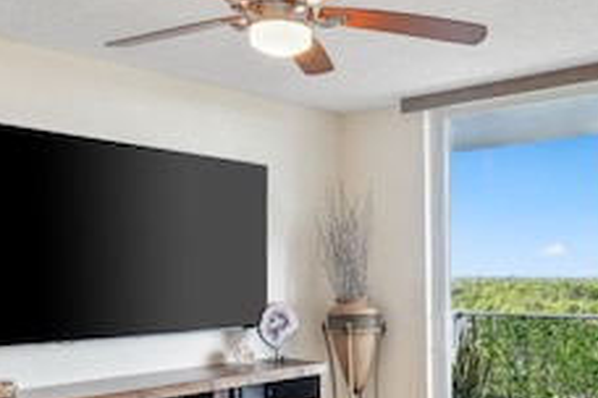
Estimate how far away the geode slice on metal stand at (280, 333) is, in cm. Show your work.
Opposite edges: (289, 305), (267, 349)
Actual size: about 29.2 cm
Apparent size = sqrt((289 - 267)^2 + (349 - 305)^2) = 49 px
Focal length: about 750 px
Depth = focal length * actual size / apparent size = 750 * 29.2 / 49 = 446.9 cm
